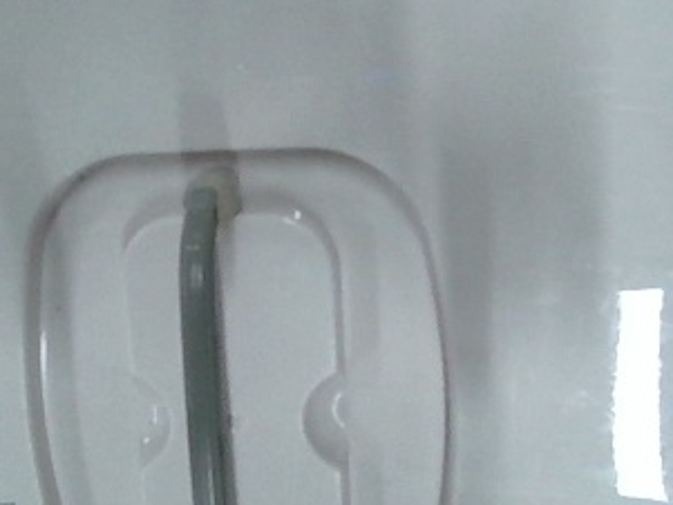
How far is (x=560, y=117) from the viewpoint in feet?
0.584

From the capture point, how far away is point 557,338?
0.190 meters

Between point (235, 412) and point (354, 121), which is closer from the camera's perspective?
point (354, 121)

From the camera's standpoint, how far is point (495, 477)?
0.200 m

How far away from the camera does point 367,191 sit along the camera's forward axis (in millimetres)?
186

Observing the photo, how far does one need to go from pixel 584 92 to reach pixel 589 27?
1.3cm

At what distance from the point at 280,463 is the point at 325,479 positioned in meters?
0.011

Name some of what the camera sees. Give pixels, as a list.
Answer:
- recessed clear handle [213, 445]

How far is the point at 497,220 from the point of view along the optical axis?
18.5cm

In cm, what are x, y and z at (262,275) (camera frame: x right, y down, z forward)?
(-1.6, 0.5, 19.2)

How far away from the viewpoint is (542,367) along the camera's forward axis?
0.192 meters

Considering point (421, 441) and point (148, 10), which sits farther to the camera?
point (421, 441)

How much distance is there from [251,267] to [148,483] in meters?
0.062

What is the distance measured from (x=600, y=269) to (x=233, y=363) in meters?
0.084

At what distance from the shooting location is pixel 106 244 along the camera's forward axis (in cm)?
19.4

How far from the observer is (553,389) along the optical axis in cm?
19.3

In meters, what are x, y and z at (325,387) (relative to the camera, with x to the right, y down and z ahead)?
(-0.003, 0.031, 0.199)
